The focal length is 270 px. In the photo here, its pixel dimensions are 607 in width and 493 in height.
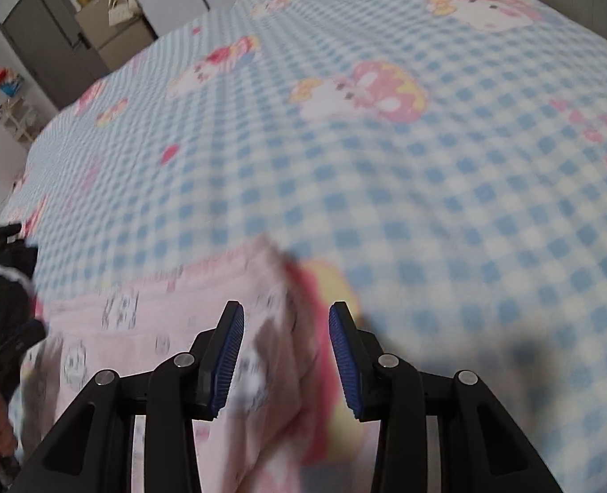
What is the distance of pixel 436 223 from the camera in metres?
0.17

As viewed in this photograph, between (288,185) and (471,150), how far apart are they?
0.16m

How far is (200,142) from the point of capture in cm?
29.1

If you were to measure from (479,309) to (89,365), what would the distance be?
0.916 feet

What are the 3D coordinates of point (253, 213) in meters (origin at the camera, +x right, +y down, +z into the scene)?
(-0.039, -0.025, 0.207)

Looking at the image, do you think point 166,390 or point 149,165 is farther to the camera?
point 149,165

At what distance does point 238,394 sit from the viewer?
0.395 ft

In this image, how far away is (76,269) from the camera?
24.7cm

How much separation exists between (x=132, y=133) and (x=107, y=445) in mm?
514

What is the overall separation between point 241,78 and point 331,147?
259 mm

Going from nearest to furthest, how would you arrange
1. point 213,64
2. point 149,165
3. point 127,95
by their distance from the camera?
point 149,165 → point 213,64 → point 127,95

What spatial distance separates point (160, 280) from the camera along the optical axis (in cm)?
18.8

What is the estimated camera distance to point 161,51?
59.2 centimetres

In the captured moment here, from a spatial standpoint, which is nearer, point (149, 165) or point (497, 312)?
point (497, 312)

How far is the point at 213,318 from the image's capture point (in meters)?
0.16

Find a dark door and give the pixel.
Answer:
(50, 48)

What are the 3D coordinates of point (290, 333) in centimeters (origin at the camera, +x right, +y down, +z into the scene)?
(-0.7, 4.8, 14.6)

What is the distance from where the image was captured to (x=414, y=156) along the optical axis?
0.20 meters
